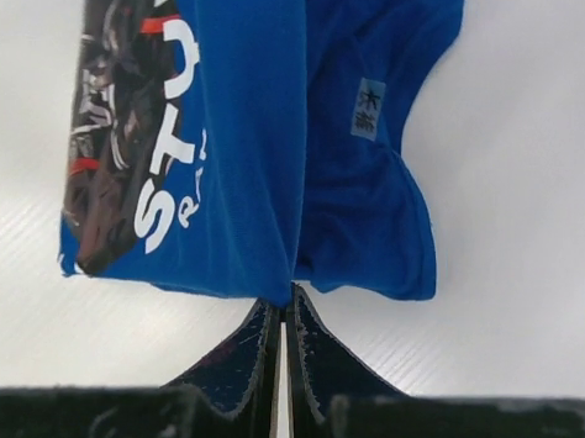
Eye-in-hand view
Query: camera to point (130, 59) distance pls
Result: about 230 millimetres
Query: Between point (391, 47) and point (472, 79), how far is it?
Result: about 55 millimetres
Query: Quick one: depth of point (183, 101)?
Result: about 206 millimetres
